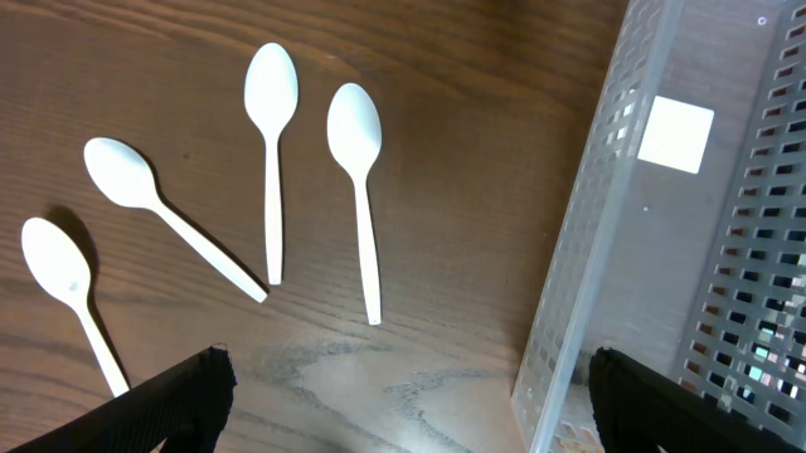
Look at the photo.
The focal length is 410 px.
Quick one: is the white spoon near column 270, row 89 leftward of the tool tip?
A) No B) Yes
B

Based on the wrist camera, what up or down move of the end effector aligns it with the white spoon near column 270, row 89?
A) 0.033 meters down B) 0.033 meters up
B

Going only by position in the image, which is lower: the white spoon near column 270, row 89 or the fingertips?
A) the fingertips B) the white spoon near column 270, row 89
A

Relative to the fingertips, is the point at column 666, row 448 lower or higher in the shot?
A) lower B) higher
A

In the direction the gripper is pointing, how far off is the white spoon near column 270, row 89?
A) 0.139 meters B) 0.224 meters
B

